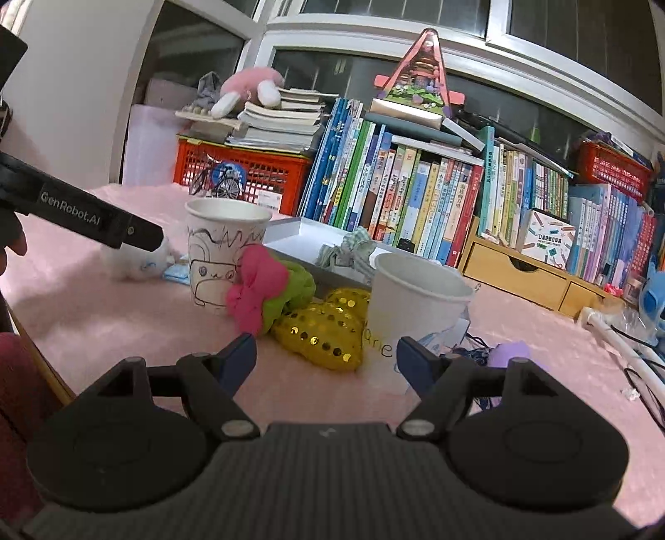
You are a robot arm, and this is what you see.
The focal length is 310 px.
pixel (569,296) camera distance:
0.510 m.
viewer distance to pixel (351,234):
0.397 m.
the yellow sequinned heart near (328,328) z distance from camera:
0.222 m.
the white tray near (297,233) distance from viewpoint:
0.557 m.
sensor-to-plain white cup near (416,303) distance:
0.181 m.
the green checked cloth near (349,251) depth (from camera):
0.379 m.
more distant: pixel (192,236) or pixel (358,291):
Pixel (358,291).
